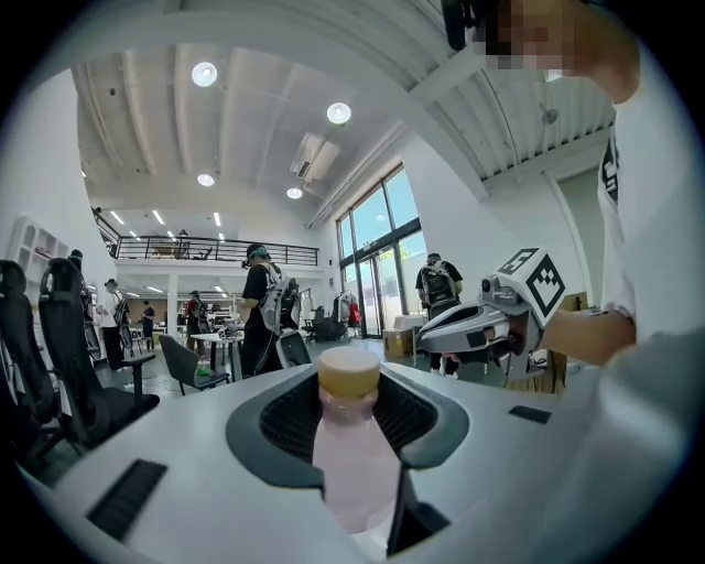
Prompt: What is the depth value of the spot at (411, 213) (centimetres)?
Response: Approx. 356.3 cm.

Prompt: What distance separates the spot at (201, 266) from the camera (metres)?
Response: Approx. 3.933 m.

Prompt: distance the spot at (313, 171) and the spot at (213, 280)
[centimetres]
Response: Approx. 483.7 cm.

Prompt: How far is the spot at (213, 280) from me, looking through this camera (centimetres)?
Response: Approx. 471.3 cm.

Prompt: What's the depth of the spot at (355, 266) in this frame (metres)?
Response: Approx. 5.167 m.

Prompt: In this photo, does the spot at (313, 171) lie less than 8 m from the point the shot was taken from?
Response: Yes.

